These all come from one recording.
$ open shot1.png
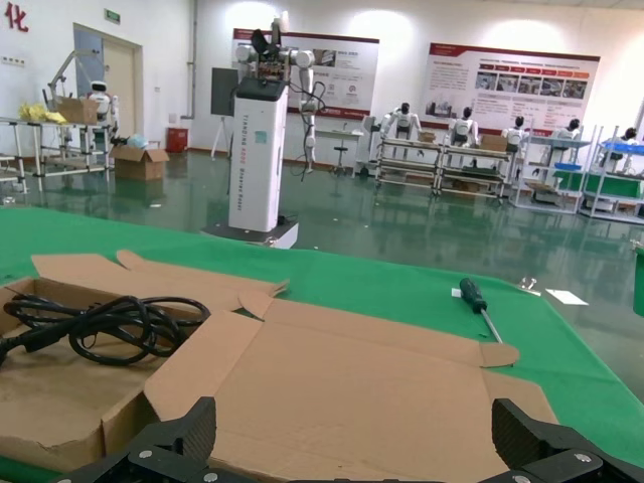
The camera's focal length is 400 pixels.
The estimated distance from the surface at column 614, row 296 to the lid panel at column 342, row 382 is 3.53 m.
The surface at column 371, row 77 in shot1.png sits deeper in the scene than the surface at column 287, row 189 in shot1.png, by 1.27 m.
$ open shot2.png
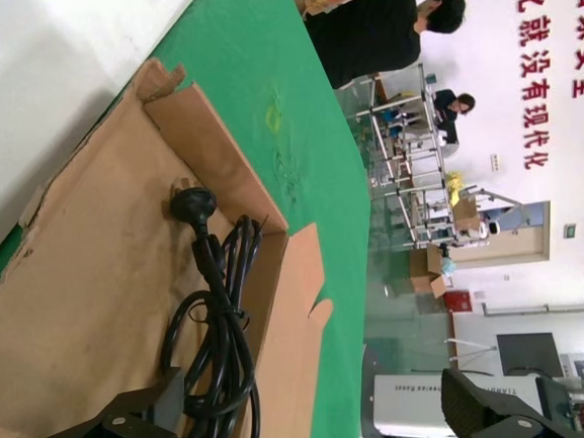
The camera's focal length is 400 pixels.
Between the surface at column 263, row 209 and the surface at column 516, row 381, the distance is 2.23 m.
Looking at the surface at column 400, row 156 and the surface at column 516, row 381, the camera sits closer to the surface at column 516, row 381.
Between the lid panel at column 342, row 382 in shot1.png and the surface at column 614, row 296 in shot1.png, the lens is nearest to the lid panel at column 342, row 382 in shot1.png.
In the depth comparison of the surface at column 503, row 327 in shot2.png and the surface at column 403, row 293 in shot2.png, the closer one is the surface at column 403, row 293 in shot2.png.
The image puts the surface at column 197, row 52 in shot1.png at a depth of 6.93 m.
